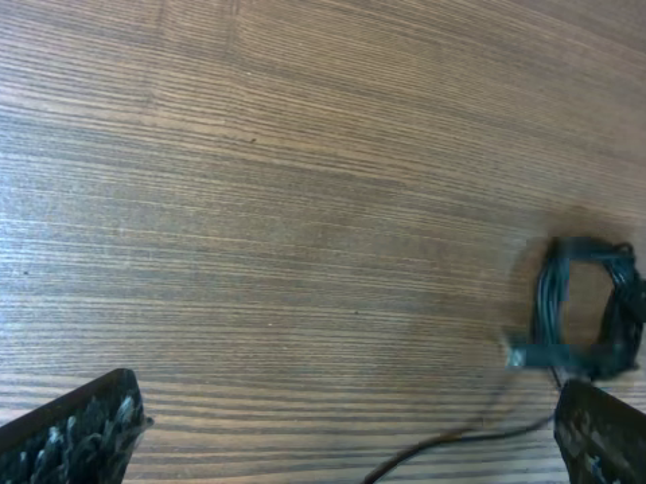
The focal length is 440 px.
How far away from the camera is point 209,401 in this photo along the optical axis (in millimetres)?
225

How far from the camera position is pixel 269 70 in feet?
0.836

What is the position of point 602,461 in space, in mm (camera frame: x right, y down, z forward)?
(52, 41, 77)

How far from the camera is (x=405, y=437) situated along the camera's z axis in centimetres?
25.0

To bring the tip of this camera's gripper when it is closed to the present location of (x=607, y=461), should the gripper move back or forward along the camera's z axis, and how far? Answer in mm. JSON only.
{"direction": "back", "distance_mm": 20}

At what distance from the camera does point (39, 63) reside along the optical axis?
0.223 m

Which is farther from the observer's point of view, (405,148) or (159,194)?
(405,148)

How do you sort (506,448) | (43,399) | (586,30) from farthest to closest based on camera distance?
(586,30)
(506,448)
(43,399)

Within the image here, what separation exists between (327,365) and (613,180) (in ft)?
0.850

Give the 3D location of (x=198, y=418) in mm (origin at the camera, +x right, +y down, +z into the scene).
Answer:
(-62, 89, 223)

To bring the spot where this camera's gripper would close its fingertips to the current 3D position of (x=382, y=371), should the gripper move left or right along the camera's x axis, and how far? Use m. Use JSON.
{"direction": "right", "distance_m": 0.029}

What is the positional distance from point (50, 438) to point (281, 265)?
174mm

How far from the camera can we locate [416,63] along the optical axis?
28.2 cm

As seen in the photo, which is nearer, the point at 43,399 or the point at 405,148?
the point at 43,399

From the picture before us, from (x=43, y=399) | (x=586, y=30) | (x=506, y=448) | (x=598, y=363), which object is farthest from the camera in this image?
(x=586, y=30)

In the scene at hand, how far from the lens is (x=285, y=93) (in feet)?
0.838

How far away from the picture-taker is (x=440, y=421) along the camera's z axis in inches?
10.13

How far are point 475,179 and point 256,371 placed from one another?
0.599ft

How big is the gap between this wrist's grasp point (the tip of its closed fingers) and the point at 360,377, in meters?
0.159

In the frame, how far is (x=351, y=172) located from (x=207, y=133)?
84mm

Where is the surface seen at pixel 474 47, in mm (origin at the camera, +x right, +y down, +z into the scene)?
(106, -136, 297)

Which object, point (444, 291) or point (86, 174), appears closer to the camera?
point (86, 174)

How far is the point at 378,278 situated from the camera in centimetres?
25.7

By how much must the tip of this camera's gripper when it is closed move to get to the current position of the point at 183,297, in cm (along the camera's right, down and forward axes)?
(-7.7, -0.6, 13.3)

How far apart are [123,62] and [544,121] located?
275 millimetres

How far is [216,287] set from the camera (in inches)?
9.15

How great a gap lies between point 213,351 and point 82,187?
103 mm
